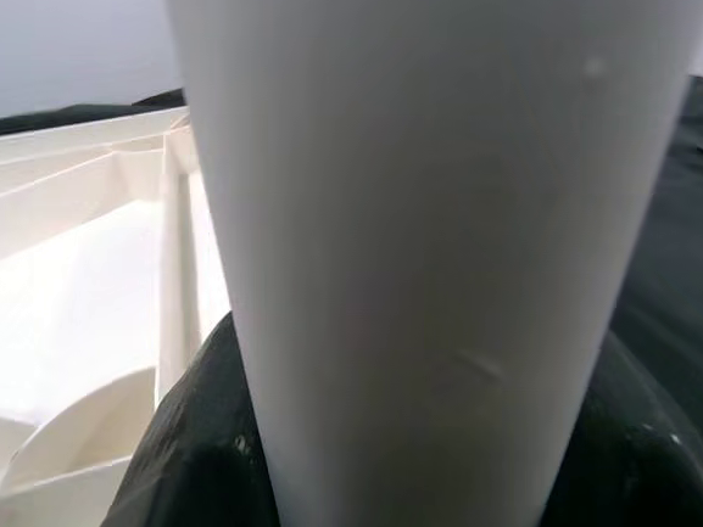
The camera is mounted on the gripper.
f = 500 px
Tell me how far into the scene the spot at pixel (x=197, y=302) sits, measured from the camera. 8.0 inches
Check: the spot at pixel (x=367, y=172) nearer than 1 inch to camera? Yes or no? no
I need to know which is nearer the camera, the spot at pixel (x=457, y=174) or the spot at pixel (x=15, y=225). the spot at pixel (x=457, y=174)
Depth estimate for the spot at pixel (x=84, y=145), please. 12.5 inches
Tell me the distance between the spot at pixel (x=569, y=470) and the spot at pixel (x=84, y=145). 13.4 inches
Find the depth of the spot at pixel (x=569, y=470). 2.4 inches
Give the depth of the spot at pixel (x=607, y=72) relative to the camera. 1.7 inches
